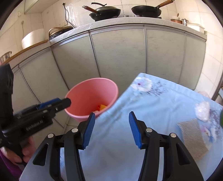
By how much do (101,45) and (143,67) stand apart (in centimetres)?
36.5

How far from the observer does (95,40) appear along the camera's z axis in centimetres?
52.9

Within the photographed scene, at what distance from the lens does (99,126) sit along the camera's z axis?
0.691ft

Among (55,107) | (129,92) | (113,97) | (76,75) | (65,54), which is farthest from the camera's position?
(76,75)

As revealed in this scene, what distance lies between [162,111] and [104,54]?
551mm

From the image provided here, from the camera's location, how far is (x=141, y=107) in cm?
24.4

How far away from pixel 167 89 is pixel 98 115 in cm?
26.0

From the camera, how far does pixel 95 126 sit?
211 millimetres

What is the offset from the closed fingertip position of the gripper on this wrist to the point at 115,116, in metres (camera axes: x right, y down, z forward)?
(0.009, 0.031, 0.105)

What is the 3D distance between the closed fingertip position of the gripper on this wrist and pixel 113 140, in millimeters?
96

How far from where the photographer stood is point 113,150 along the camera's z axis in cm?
16.3

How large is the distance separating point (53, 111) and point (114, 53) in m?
0.584

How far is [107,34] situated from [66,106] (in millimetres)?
557

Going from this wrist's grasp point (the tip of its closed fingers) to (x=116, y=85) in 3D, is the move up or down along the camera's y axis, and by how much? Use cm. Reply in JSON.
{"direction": "up", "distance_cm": 6.0}

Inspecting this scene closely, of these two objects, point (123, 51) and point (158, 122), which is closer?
point (158, 122)

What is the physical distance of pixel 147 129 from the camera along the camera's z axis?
7.5 cm

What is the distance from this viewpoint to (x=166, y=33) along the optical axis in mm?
436

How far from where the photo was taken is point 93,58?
0.623m

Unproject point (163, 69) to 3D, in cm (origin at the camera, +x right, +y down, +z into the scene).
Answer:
(45.0, -19.5, 63.3)

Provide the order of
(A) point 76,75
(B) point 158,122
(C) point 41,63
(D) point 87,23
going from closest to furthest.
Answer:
(B) point 158,122
(C) point 41,63
(A) point 76,75
(D) point 87,23

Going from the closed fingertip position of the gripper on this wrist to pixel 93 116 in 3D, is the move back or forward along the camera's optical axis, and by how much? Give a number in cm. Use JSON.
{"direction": "back", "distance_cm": 2.0}

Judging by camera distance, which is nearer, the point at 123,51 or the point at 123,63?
the point at 123,51

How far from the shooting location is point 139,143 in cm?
6.5

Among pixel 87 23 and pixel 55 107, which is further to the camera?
pixel 87 23

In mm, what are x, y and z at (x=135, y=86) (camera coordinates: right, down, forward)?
(90, -20, 311)

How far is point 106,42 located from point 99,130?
1.842 feet

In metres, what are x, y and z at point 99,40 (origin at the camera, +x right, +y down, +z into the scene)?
(-0.085, -0.369, 0.527)
